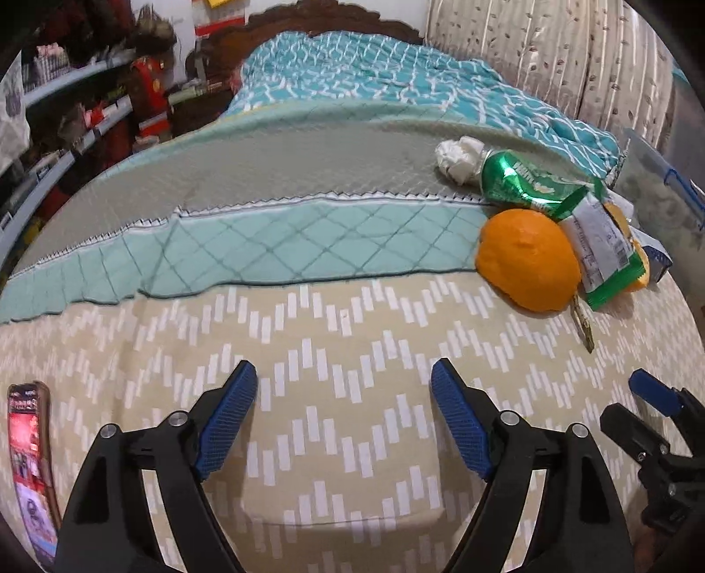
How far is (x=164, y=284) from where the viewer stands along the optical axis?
0.502ft

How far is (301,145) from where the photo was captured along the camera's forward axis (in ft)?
0.98

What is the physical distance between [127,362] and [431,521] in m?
0.18

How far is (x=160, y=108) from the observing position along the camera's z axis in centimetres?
107.6

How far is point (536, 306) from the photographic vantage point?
14.4 cm

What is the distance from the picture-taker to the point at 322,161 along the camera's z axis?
0.27m

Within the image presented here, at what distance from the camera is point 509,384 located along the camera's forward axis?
12.3 centimetres

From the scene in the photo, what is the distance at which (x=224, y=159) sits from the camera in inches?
10.98

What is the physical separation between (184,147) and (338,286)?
0.39m

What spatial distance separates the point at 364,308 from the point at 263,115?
0.40m

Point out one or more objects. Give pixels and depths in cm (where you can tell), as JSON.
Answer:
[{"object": "clear storage bin", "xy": [661, 194]}, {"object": "teal quilt", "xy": [397, 84]}, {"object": "crumpled white tissue", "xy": [458, 157], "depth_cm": 22.3}, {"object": "phone", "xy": [31, 459]}, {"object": "crushed green packet", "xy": [525, 181], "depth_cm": 17.4}]

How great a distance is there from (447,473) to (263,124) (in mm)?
468

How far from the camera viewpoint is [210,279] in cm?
15.7

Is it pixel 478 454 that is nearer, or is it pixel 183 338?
pixel 478 454

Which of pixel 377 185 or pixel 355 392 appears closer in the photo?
pixel 355 392

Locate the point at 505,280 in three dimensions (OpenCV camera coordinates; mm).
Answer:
(101, -10, 151)

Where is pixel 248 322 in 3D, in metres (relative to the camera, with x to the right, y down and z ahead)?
(-0.053, 0.014, 0.141)

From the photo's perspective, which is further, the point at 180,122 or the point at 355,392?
the point at 180,122
